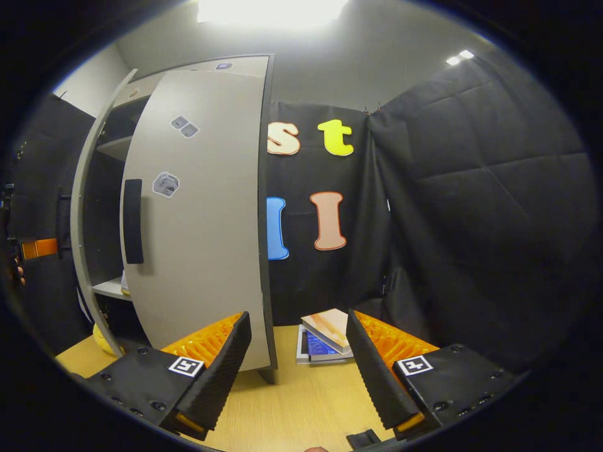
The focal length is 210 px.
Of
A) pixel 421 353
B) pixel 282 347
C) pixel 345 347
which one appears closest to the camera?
pixel 421 353

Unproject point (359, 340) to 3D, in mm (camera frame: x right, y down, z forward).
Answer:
(37, 82, 104)

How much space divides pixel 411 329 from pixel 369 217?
68.0cm

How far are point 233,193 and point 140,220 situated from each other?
0.161m

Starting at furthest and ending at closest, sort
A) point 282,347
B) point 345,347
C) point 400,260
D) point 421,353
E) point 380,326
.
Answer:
point 400,260 → point 282,347 → point 345,347 → point 380,326 → point 421,353

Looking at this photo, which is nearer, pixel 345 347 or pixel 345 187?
pixel 345 347

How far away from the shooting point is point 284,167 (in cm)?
94.9

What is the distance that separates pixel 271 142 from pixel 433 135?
0.759m

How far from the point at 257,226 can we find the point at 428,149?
2.464 feet

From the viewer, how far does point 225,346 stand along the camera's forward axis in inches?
3.46

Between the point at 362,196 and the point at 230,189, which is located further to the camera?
the point at 362,196

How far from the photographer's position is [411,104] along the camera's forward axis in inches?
26.52

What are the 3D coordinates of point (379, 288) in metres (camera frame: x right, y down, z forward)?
(0.416, 0.373, 0.959)

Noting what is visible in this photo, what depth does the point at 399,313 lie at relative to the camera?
0.811 metres

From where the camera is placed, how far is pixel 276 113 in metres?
0.957

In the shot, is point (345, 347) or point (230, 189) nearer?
point (230, 189)

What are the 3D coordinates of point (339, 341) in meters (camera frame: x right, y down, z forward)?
(0.126, 0.427, 0.549)

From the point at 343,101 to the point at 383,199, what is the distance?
2.465 ft

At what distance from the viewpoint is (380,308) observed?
937 mm

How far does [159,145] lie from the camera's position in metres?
0.238

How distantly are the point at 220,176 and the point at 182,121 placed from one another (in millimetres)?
141

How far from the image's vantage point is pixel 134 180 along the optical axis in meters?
0.205

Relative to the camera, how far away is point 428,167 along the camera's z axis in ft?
2.169
